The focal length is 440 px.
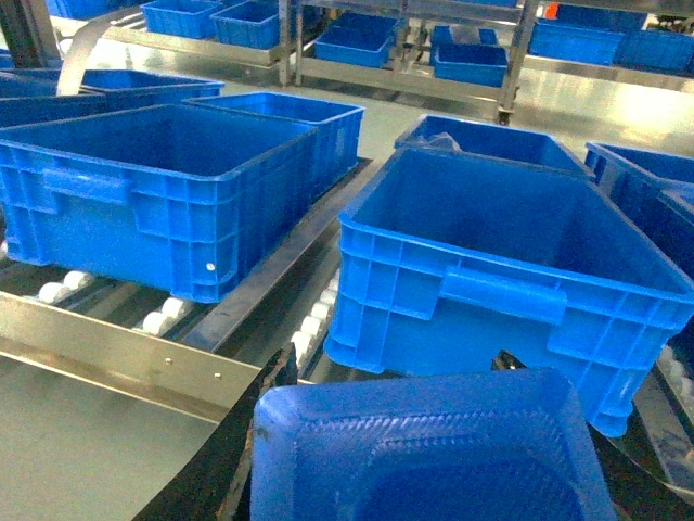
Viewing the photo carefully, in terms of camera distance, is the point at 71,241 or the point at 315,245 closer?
the point at 71,241

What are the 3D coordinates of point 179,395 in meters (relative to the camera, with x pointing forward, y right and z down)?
(0.479, -0.193, 0.136)

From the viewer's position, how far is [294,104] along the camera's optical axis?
4.083 feet

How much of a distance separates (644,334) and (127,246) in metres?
0.556

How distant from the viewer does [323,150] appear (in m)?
0.931

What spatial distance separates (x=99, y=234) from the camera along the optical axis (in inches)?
20.88

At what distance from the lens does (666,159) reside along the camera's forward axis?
3.481 feet

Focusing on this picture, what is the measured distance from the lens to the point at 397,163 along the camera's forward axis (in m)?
0.674

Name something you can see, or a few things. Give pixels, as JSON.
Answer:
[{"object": "empty blue bin", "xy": [511, 262]}]

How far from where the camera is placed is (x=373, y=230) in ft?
1.268

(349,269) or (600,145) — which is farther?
(600,145)

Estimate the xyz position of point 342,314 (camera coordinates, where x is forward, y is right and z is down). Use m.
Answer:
(0.449, -0.014, 0.044)

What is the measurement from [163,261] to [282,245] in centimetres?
19.2

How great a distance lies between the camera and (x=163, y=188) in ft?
1.566

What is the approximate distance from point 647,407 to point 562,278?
20.0cm

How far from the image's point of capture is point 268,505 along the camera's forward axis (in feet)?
0.184

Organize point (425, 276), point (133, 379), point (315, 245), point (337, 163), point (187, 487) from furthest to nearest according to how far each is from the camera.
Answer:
point (337, 163) → point (315, 245) → point (133, 379) → point (425, 276) → point (187, 487)
